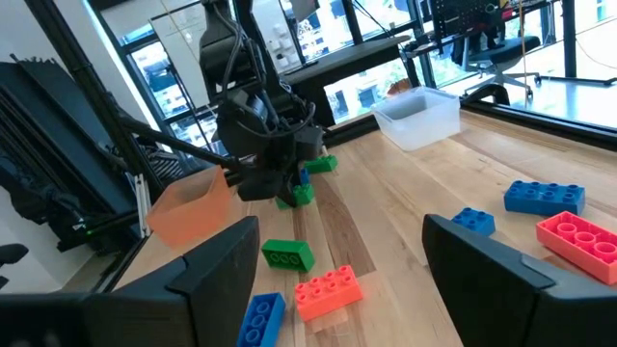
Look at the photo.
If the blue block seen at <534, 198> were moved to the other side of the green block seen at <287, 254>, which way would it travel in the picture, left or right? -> Left.
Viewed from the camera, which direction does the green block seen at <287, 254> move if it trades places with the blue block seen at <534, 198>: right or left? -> Right.
